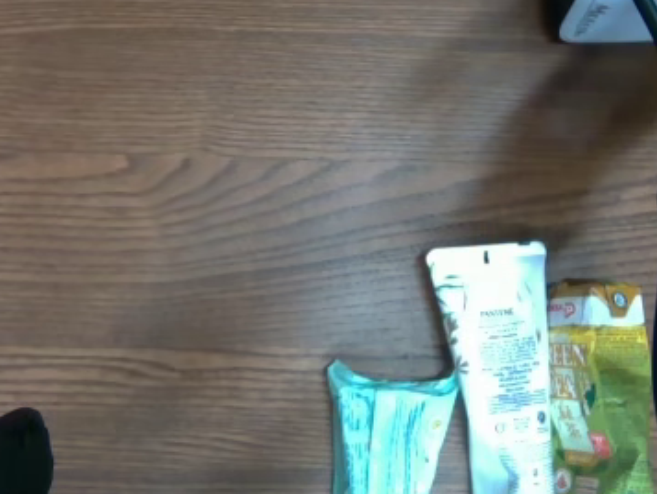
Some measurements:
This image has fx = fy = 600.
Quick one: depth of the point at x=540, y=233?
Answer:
389 millimetres.
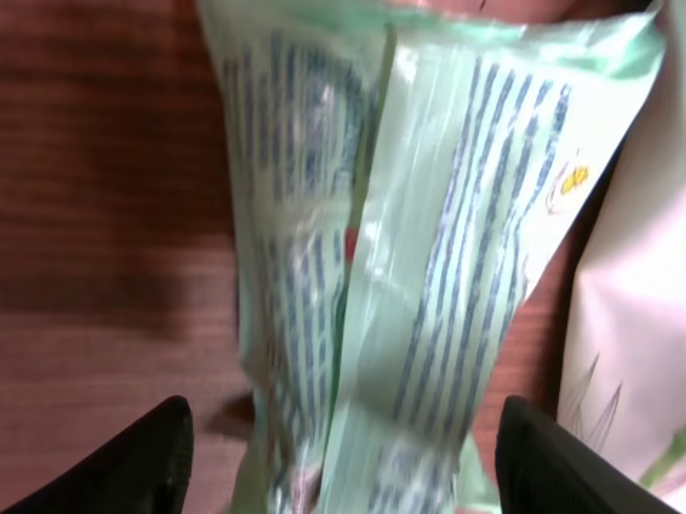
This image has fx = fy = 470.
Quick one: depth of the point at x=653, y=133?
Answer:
88 millimetres.
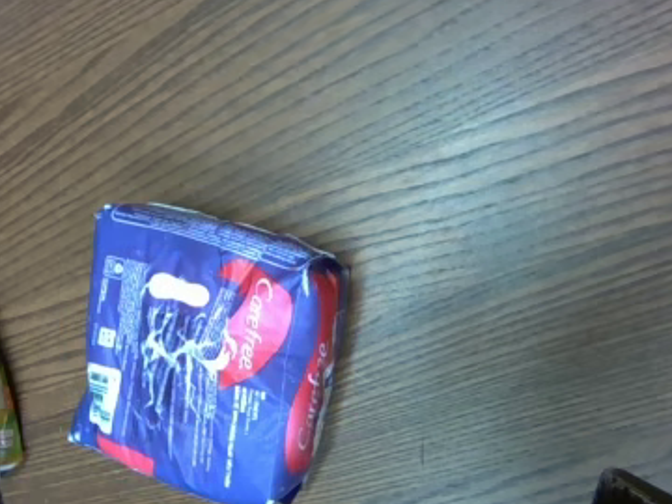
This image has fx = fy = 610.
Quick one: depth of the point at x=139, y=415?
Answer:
278 millimetres.
